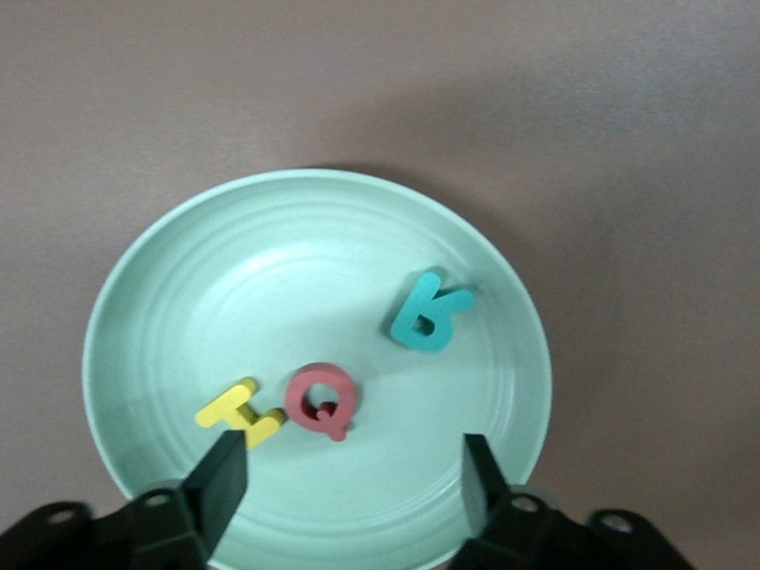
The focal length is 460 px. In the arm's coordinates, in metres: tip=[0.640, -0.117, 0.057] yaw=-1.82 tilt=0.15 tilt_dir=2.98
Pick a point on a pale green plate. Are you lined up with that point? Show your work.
Pale green plate: pixel (280, 272)
Where the gripper would land: (360, 393)
Error right in the picture ≈ -0.033 m
Error up in the picture ≈ 0.059 m
Picture right, in the arm's axes = (cos(yaw), sin(yaw)) = (cos(-1.82), sin(-1.82)) = (-0.247, -0.969)
Picture up, in the arm's axes = (-sin(yaw), cos(yaw)) = (0.969, -0.247)
Move = error right × picture right + error up × picture up = -0.033 × (-0.247, -0.969) + 0.059 × (0.969, -0.247) = (0.065, 0.017) m
Target = tip + move = (0.640, -0.117) + (0.065, 0.017) = (0.705, -0.100) m
Distance to move = √(0.065² + 0.017²) = 0.067 m
Lined up (within 0.02 m)? 0.067 ≥ 0.02, so no
